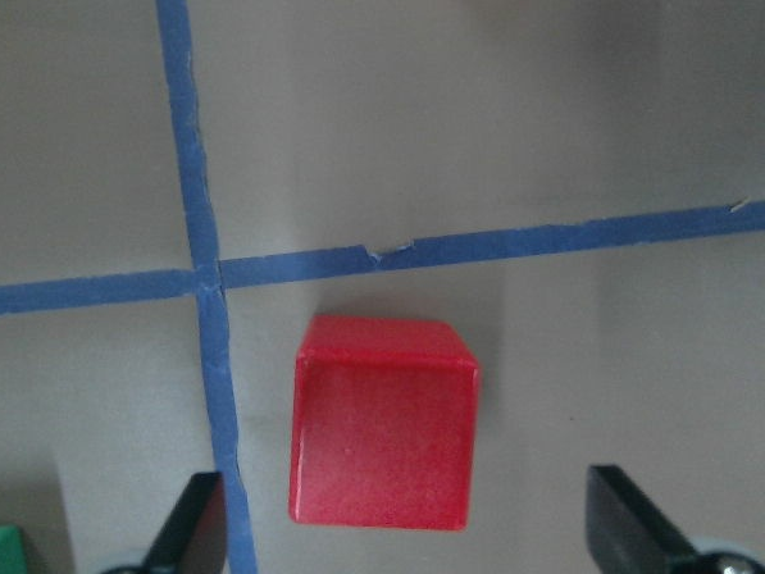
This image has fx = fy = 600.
end effector tip to the red block at (385,413) distance = 19 mm
